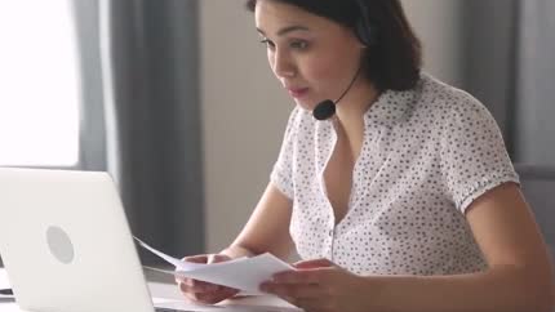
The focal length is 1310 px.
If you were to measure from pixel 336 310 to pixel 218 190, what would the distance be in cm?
165

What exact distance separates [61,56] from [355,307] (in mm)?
1755

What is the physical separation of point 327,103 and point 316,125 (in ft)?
0.66

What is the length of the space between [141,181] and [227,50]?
1.54 ft

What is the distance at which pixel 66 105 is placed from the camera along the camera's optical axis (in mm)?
3181

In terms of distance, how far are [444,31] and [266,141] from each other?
830 mm

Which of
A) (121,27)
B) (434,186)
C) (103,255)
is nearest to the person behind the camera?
(103,255)

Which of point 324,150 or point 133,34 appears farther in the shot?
point 133,34

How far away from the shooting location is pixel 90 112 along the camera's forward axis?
9.54 feet

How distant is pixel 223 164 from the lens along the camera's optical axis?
3.22 metres

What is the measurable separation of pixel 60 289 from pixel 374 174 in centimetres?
55

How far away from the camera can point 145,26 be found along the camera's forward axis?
2.90 metres

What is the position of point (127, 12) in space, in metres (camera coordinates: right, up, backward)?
(-0.33, 0.31, -2.85)

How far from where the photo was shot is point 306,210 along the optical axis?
6.77 feet

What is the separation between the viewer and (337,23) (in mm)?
1892

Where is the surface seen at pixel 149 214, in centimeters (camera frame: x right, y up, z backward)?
(-29, -13, -293)

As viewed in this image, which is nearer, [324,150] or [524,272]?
[524,272]

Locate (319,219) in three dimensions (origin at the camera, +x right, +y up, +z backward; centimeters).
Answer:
(6, -10, -203)

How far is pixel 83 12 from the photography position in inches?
114

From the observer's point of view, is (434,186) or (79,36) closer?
(434,186)

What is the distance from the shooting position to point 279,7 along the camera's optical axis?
6.16ft

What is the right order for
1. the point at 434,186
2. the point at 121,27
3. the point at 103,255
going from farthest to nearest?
the point at 121,27 → the point at 434,186 → the point at 103,255

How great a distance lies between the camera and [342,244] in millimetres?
1977
